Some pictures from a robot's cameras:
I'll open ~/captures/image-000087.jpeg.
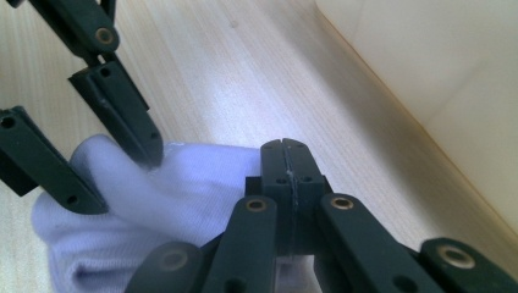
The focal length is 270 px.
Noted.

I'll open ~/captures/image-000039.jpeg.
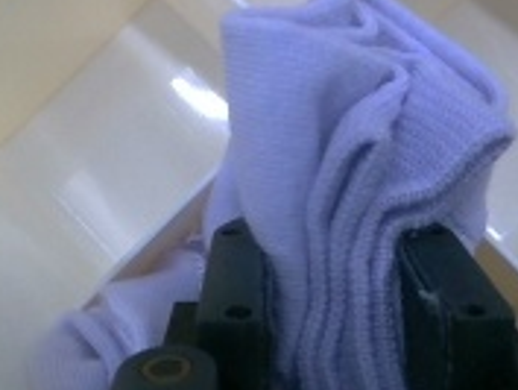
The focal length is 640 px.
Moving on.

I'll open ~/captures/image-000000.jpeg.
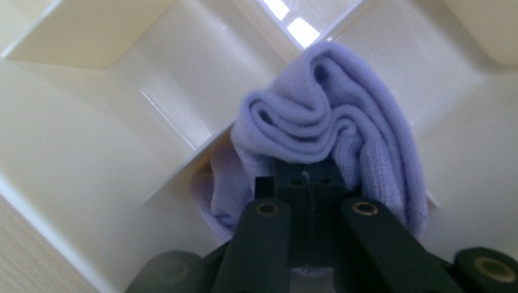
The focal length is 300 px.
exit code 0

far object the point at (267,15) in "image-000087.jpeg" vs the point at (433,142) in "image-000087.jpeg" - the point at (267,15) in "image-000087.jpeg"
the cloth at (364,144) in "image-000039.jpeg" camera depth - 9.0 centimetres
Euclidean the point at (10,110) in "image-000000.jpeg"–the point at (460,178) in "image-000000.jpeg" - 12.3 centimetres
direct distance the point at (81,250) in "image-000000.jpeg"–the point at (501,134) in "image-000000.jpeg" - 11.6 centimetres
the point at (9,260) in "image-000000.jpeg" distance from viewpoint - 15.3 centimetres
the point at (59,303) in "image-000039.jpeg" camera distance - 12.5 centimetres
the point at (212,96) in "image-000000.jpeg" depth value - 13.1 centimetres
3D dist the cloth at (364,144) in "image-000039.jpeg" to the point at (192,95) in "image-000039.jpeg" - 8.0 centimetres
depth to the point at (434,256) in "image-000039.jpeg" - 8.7 centimetres
